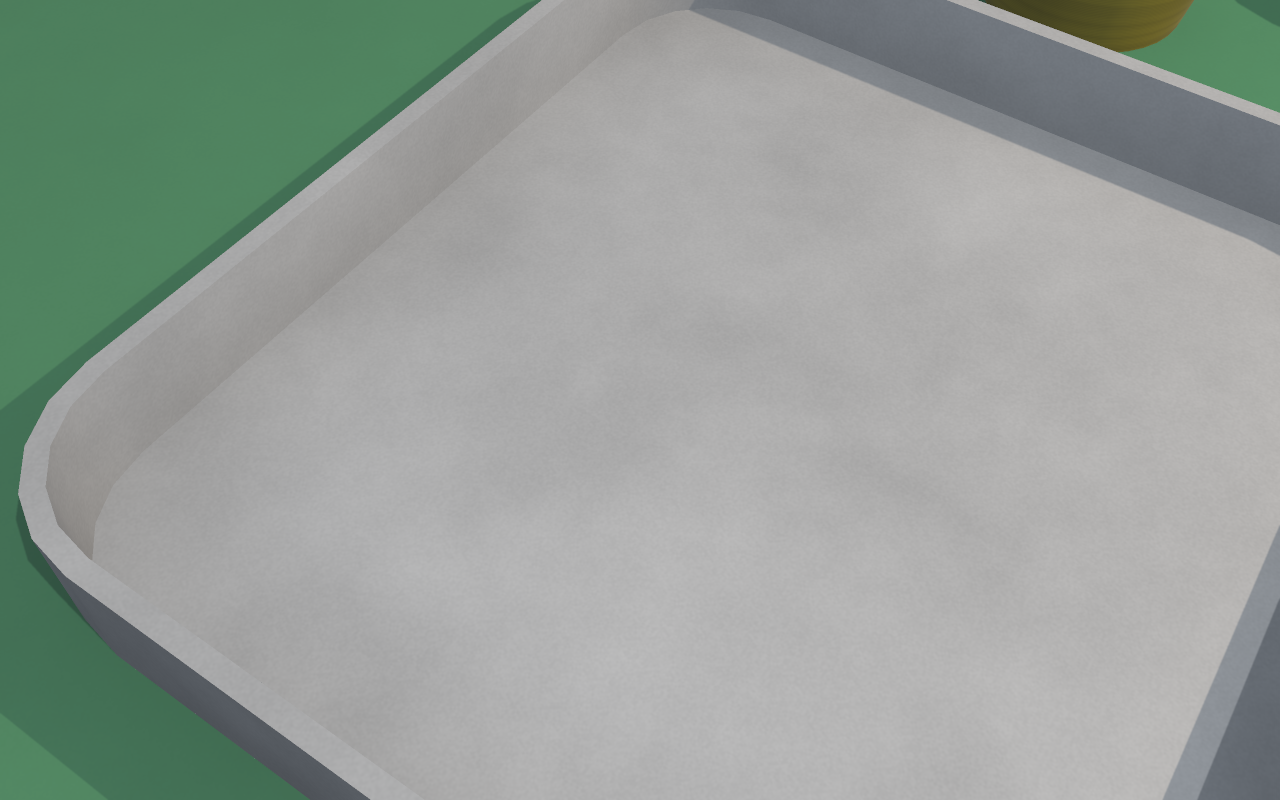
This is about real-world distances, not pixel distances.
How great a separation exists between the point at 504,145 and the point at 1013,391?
14.5cm

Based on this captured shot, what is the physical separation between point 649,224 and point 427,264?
0.183ft

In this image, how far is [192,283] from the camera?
265mm

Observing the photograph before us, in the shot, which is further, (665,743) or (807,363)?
(807,363)

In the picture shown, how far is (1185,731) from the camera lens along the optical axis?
23.5 centimetres

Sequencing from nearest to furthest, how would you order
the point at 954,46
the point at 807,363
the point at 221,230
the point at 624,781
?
1. the point at 624,781
2. the point at 807,363
3. the point at 221,230
4. the point at 954,46

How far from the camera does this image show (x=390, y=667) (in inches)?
9.46

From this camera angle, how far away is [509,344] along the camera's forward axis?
291 mm

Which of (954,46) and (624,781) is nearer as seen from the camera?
(624,781)

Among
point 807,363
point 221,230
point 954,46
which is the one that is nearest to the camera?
point 807,363

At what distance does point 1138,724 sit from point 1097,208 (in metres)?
0.142

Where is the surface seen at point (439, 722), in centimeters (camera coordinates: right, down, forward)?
(-3.7, 5.9, 23.4)

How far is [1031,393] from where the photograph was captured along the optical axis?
28.5 centimetres

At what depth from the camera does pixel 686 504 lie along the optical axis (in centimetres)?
26.5

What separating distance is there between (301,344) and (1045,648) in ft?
0.568

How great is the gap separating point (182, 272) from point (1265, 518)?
25.2 centimetres

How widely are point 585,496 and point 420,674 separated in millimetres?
51

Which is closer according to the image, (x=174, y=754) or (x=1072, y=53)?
(x=174, y=754)

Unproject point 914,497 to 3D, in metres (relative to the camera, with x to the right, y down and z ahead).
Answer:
(0.058, 0.021, 0.267)

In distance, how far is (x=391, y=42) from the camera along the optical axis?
14.40 inches

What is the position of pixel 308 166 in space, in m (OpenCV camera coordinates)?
(-0.087, -0.061, 0.332)

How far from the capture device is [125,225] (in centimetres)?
31.7

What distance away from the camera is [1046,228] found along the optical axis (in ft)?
1.045
